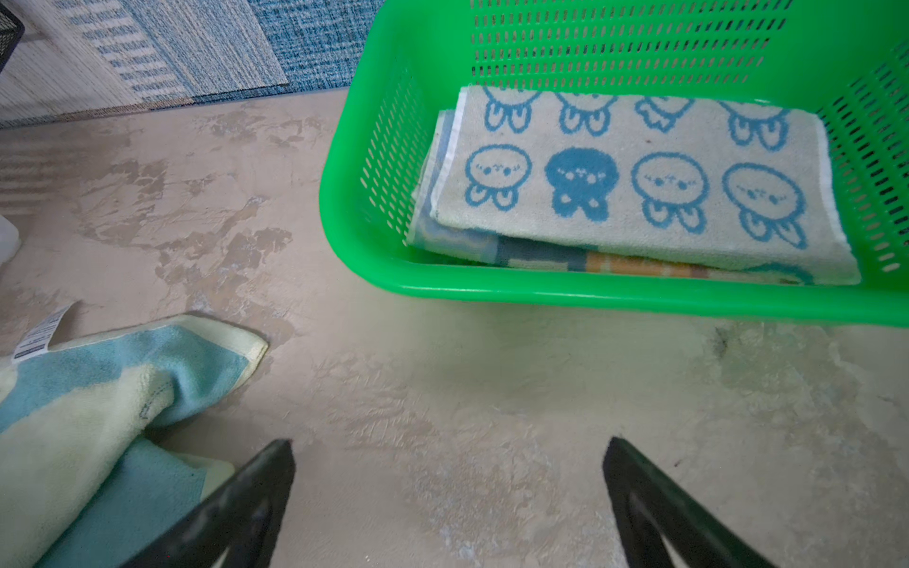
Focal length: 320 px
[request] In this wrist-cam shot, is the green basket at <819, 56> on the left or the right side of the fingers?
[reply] Right
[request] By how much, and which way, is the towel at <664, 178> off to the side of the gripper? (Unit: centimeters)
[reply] 15.2 cm right
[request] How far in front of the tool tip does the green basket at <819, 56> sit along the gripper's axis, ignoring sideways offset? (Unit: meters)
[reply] 0.227 m
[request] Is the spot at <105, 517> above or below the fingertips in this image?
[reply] Below
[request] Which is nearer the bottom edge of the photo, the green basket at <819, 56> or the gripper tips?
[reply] The gripper tips
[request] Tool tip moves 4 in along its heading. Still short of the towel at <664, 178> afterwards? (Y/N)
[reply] Y
